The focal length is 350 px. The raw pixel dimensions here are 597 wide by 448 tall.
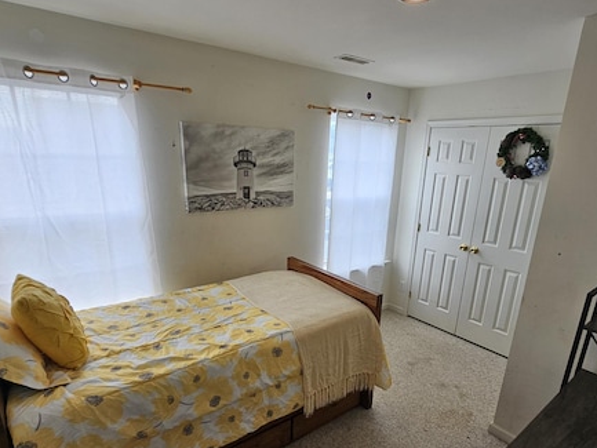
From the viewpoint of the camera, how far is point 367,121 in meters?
3.44

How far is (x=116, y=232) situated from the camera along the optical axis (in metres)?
2.35

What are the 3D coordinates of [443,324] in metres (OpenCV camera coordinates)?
(1.51, 1.06, 3.44)

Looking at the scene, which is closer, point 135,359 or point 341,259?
point 135,359

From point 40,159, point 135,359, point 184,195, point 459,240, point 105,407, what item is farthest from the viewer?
point 459,240

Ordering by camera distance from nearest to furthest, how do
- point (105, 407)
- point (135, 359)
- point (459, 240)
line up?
point (105, 407), point (135, 359), point (459, 240)

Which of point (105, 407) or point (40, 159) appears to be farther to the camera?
point (40, 159)

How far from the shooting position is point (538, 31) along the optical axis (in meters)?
1.87

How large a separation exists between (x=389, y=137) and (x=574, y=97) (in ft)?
6.57

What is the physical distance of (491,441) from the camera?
199 cm

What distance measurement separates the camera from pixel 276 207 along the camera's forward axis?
308cm

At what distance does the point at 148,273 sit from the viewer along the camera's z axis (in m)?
2.50

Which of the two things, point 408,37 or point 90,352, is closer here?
point 90,352

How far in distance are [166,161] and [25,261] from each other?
101 cm

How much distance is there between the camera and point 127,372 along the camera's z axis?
150 centimetres

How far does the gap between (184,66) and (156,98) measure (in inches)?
11.5

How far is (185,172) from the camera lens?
8.48 ft

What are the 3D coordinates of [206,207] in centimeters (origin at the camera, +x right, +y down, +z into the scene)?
(-68, -10, 271)

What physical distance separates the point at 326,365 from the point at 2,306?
1.59 metres

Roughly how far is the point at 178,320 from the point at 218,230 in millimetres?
892

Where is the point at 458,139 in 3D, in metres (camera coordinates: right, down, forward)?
(1.50, -0.76, 3.28)

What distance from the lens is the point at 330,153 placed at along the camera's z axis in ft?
10.9

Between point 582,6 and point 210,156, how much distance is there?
2214 mm
